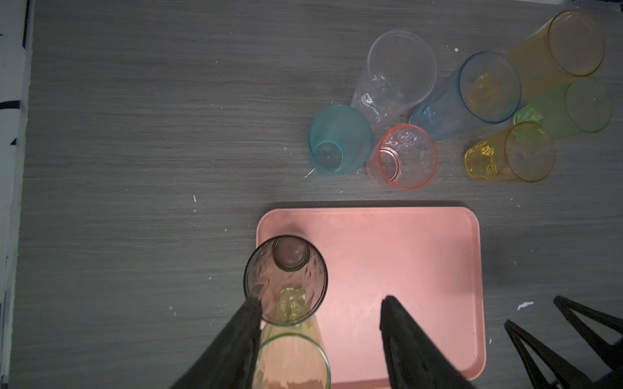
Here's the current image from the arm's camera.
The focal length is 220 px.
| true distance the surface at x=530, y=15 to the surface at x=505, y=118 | 15 in |
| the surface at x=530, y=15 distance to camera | 17 in |
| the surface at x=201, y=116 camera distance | 14 in |
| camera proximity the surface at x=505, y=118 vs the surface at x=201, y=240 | the surface at x=505, y=118 |
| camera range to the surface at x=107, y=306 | 13 in |
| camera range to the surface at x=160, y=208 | 13 in |
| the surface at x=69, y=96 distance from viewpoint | 13 in |
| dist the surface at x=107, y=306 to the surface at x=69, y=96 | 12 in |
